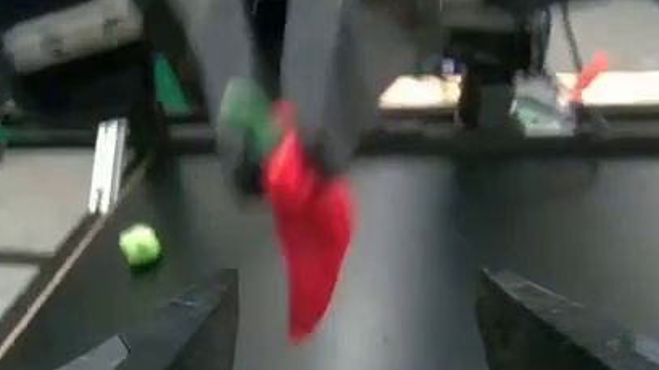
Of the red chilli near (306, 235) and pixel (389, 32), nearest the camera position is the red chilli near (306, 235).
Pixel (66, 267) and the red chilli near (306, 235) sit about 395mm from each other.
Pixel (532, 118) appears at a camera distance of 521mm.
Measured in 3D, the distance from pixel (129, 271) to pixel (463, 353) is 261mm.
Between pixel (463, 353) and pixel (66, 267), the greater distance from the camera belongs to pixel (66, 267).
